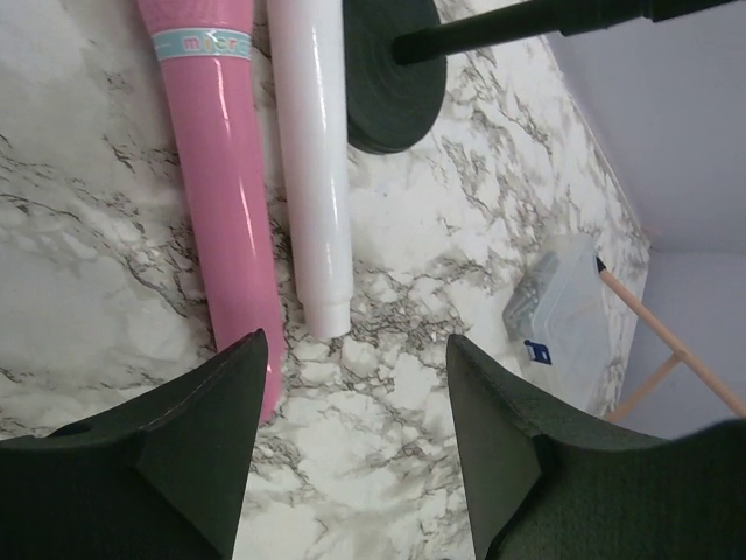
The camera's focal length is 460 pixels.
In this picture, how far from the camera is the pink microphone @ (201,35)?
6.5 inches
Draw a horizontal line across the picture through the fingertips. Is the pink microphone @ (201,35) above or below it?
above
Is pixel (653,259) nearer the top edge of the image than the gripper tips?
yes
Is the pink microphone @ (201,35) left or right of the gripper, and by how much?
left 2.3 inches
